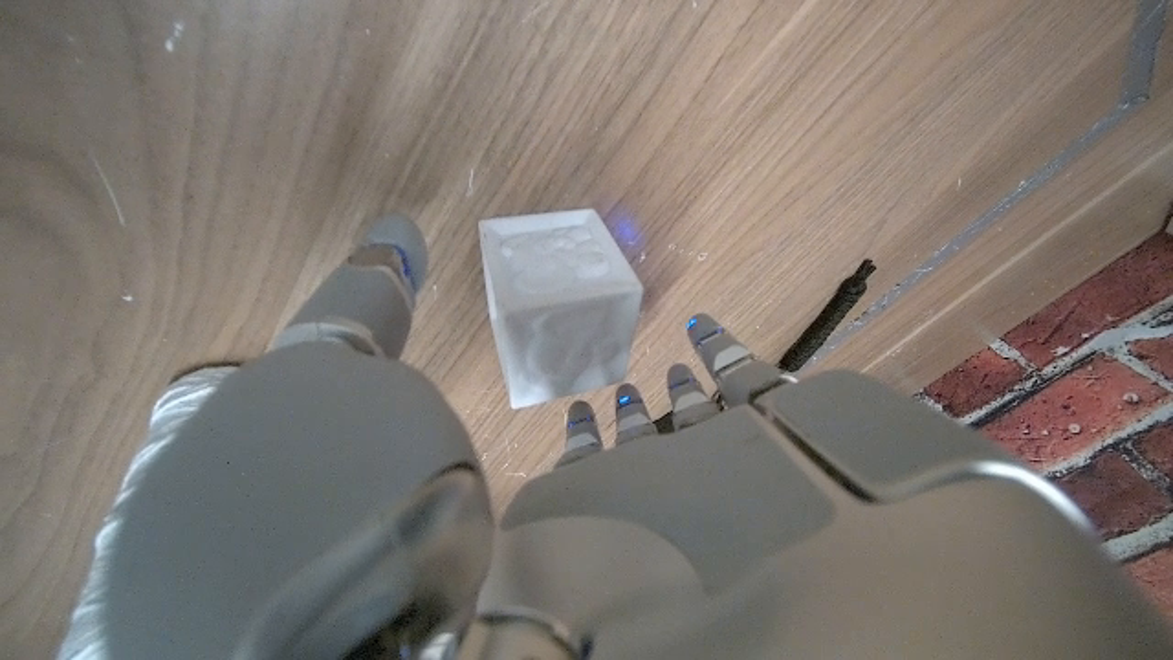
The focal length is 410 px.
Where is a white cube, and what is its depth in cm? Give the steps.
Position in the image: (563, 290)
Endpoints: (489, 316), (642, 286)
Size in pixels = sqrt((642 - 489)^2 + (316 - 286)^2) = 156 px
Physical size ≈ 5.4 cm
Depth = focal length * physical size / size in pixels = 410 * 5.4 / 156 = 14.2 cm
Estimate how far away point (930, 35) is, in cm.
17.5
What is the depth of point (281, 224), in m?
0.144
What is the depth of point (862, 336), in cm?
34.9
